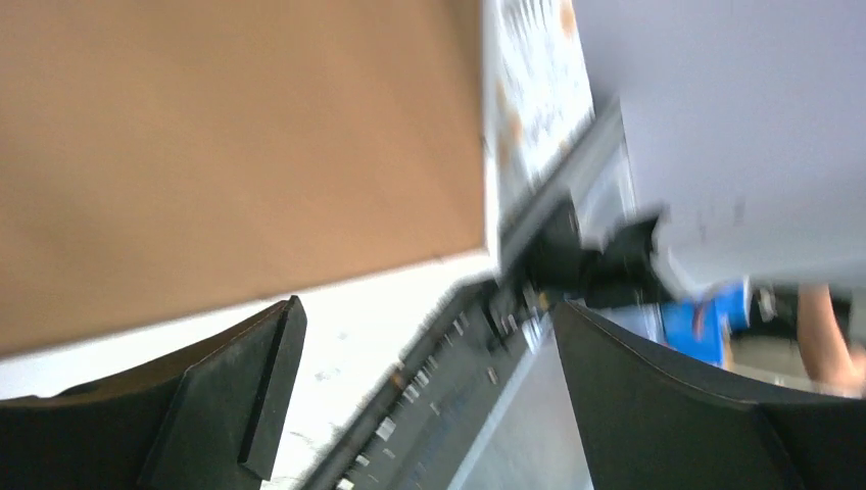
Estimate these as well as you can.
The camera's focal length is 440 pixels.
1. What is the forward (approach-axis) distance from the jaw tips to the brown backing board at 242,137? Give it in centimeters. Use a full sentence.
Along the gripper's pointing direction, the brown backing board at 242,137 lies ahead of the fingertips by 10.3 cm.
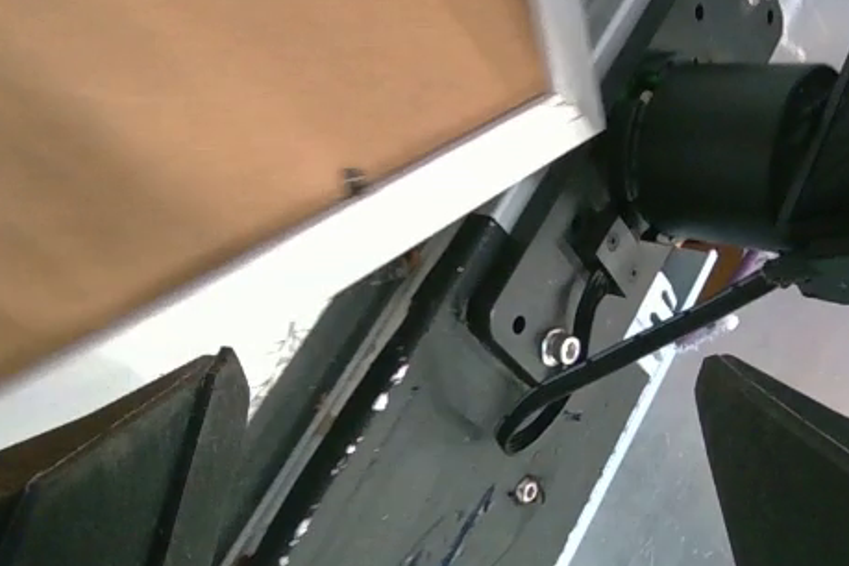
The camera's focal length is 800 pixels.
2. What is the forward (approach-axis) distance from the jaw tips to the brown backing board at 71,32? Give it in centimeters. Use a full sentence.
Along the gripper's pointing direction, the brown backing board at 71,32 lies ahead of the fingertips by 5.8 cm.
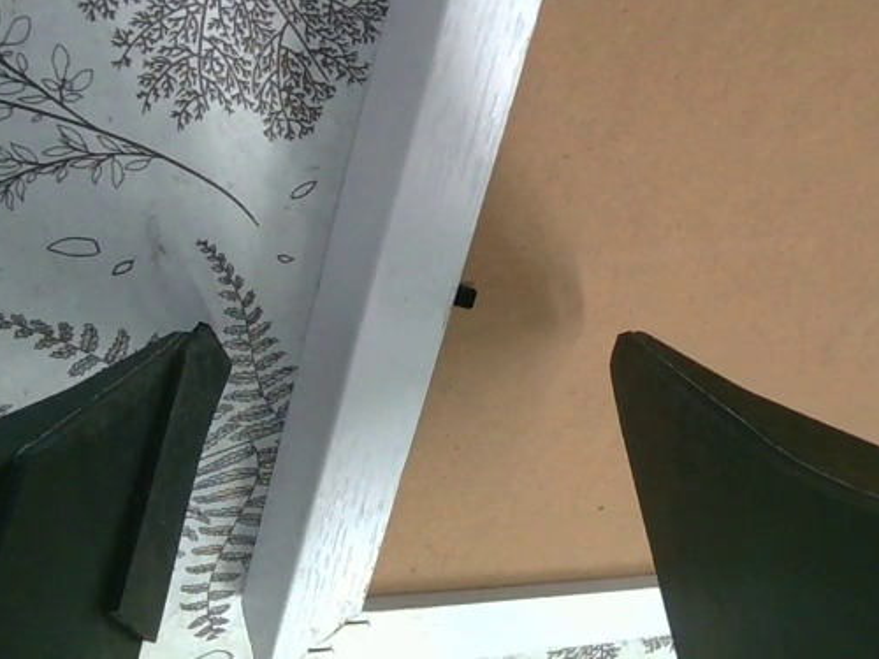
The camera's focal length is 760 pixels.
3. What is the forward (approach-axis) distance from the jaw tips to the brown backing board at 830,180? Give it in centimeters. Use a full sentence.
Along the gripper's pointing direction, the brown backing board at 830,180 lies ahead of the fingertips by 5.1 cm.
